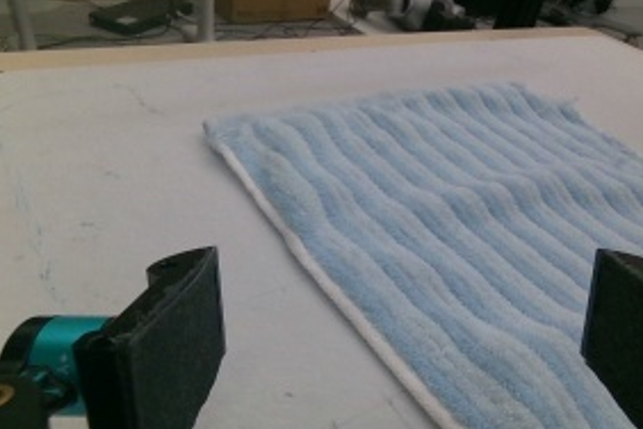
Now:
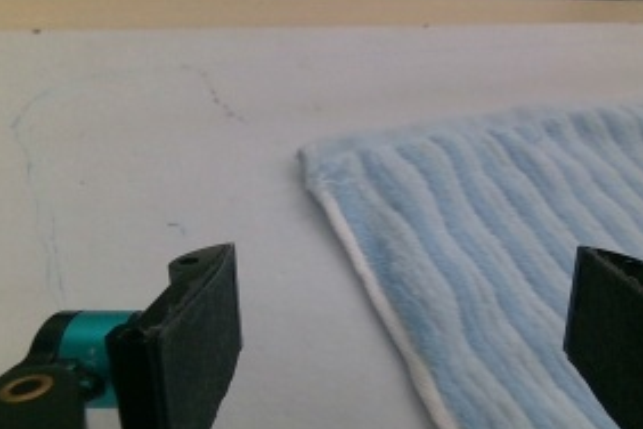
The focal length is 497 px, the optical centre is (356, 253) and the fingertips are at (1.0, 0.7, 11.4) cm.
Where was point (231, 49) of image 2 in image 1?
[153, 74]
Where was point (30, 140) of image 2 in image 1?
out of view
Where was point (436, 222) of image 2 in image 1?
[308, 158]
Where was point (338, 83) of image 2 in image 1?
[236, 85]
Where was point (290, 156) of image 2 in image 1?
[198, 131]
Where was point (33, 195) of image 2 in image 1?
[3, 162]
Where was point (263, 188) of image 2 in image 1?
[178, 151]
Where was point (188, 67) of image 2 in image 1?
[119, 86]
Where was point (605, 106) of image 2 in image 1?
[454, 86]
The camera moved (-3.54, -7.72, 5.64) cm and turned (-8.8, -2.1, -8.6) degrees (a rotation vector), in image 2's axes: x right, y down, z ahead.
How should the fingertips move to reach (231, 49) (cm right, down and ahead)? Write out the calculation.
Match in image 1: (153, 74)
Lens distortion: small
With the camera's turn undone = (153, 74) rotated by (8.8, 2.1, 8.6) degrees = (196, -44)
Parallax in y = -44 - 49 = -93 px
Pixels from centre = -44 - 253 = -297 px
Depth = (focal length · move down - pixels from centre · move ahead) / parallax = (497 · (-7.72) - (-297) · 5.64) / (-93) = (-3836.84 - (-1675.08)) / (-93) = -2161.76 / (-93) = 23.2 cm
Right of the camera = (x - centre x) · depth / focal length = (231 - 356) · 23.2 / 497 = -5.8 cm
Down from the camera = (y - centre y) · depth / focal length = (49 - 253) · 23.2 / 497 = -9.5 cm
From the fingertips = (right, down, depth) - fingertips = (-5.8, -9.5, 23.2) - (1.0, 0.7, 11.4) = (-6.8, -10.2, 11.8) cm
Between the fingers? no
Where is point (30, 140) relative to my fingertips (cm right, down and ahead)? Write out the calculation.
Match in image 1: out of view, so can't triangulate
Depth ≈ 16.6 cm
Right of the camera = (x - centre x) · depth / focal length = (30 - 356) · 16.6 / 497 = -10.9 cm
Down from the camera = (y - centre y) · depth / focal length = (140 - 253) · 16.6 / 497 = -3.8 cm
From the fingertips = (right, down, depth) - fingertips = (-10.9, -3.8, 16.6) - (1.0, 0.7, 11.4) = (-11.9, -4.5, 5.2) cm
Between the fingers? no
